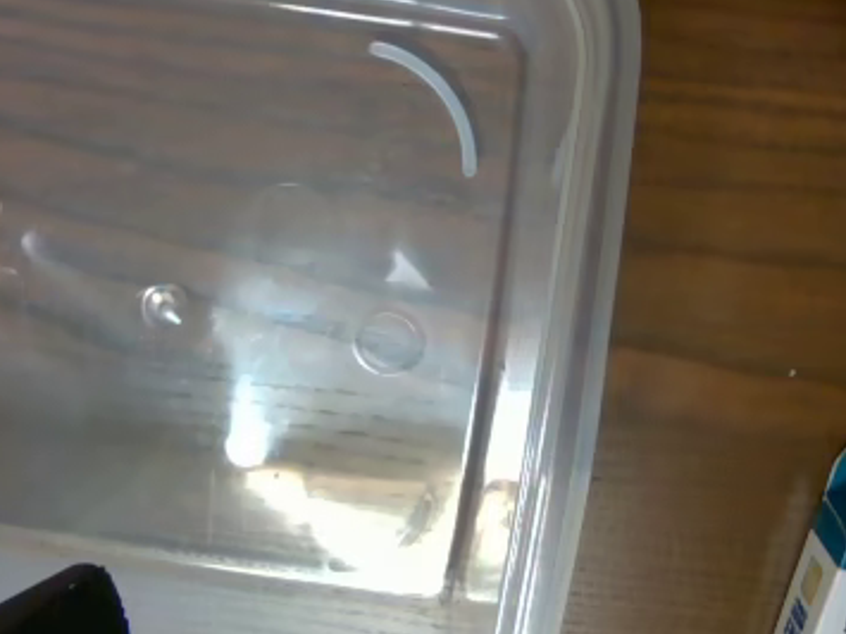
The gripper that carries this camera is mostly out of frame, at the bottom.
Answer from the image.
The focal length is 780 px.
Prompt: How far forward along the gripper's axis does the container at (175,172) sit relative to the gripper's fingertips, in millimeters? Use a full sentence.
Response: The gripper's remaining advance to be level with the container at (175,172) is 123 millimeters.

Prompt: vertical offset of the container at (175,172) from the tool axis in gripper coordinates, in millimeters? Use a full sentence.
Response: In the gripper's own frame, the vertical correction needed to align with the container at (175,172) is 30 millimeters up.

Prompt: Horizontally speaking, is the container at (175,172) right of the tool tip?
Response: No.

